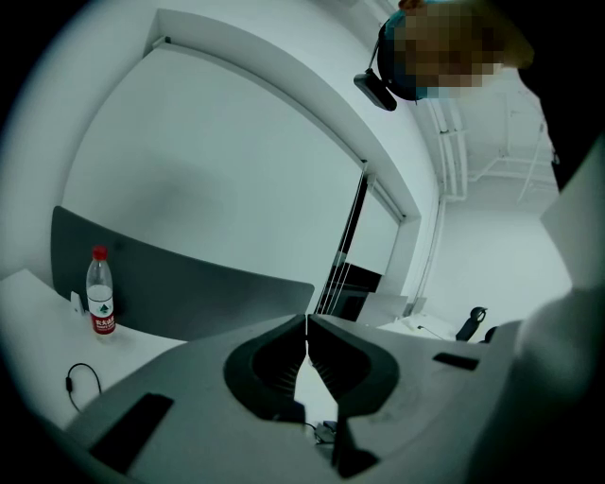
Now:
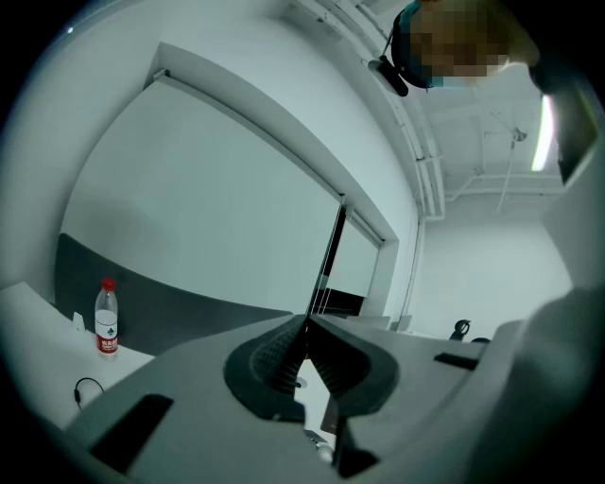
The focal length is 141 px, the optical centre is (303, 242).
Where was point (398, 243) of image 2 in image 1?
[420, 220]
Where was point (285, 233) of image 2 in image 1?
[304, 198]
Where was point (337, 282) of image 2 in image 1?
[355, 257]
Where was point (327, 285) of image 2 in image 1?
[346, 260]
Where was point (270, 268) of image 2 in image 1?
[288, 238]
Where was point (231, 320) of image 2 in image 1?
[245, 293]
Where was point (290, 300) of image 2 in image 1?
[310, 272]
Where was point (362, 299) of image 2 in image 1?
[380, 277]
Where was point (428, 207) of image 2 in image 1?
[450, 185]
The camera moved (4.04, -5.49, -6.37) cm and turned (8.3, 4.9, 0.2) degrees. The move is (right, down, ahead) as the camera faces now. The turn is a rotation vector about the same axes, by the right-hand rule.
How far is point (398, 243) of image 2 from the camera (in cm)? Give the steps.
In image 1: (420, 220)
Lens distortion: too large to triangulate
Depth ≈ 131.0 cm
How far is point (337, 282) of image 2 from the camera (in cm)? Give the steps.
In image 1: (355, 257)
Lens distortion: small
Corrected for the turn = (355, 257) rotated by (-8.3, -4.9, -0.2) degrees = (343, 277)
Shift in x = 343 - 337 = 6 px, too small to triangulate
Depth ≈ 101.5 cm
